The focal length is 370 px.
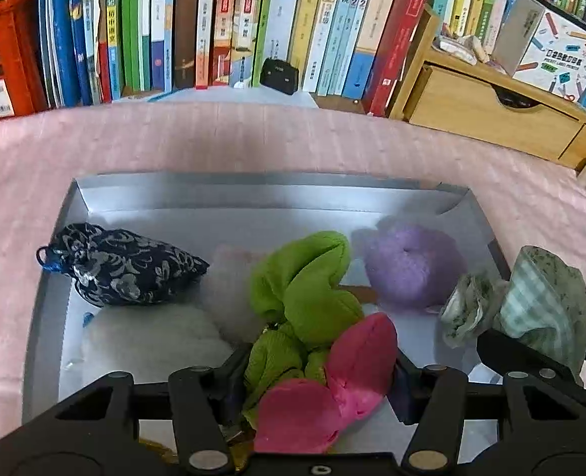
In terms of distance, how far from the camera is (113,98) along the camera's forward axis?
0.343 m

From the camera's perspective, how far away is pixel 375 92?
1.217 ft

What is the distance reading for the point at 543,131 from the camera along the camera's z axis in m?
0.375

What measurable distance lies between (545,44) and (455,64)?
0.380ft

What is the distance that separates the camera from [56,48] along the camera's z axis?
27.4 centimetres

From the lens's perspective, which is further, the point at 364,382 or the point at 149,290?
the point at 149,290

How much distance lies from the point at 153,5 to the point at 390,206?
0.285 m

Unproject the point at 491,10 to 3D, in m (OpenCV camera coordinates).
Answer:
(0.219, -0.267, 0.326)

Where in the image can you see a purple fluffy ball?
(410, 266)

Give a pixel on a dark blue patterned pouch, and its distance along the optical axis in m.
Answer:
(128, 271), 0.167 m

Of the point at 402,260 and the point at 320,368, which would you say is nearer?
the point at 320,368

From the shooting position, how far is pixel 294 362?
0.125 meters

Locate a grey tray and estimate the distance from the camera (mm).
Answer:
[272, 186], 257 mm

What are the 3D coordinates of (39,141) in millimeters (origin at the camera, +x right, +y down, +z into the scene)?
(-237, -93, 282)

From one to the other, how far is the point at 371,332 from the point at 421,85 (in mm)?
312

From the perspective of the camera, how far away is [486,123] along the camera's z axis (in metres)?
0.370

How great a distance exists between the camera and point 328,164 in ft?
1.042

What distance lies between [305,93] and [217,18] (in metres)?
0.130

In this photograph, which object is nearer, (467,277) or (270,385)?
(270,385)

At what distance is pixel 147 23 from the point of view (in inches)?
11.67
